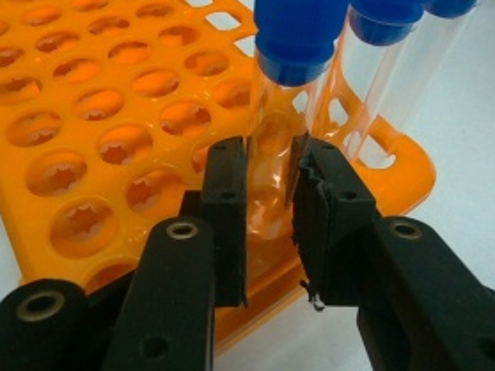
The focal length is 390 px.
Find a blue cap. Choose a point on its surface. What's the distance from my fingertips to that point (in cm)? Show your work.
Where the fingertips would meet: pixel (267, 184), depth ≈ 11.4 cm
Blue cap: pixel (293, 39), depth ≈ 5.5 cm
Ahead = object depth - fingertip depth = 5.5 - 11.4 = -5.9 cm
Right of the fingertips ≈ -0.1 cm
Down from the fingertips ≈ -2.4 cm
Distance = sqrt(ahead^2 + right^2 + down^2) = sqrt((-5.9)^2 + (-0.1)^2 + (-2.4)^2) = 6.4 cm
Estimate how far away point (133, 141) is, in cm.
13.2
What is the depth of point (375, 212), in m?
0.074
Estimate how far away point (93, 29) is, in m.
0.171
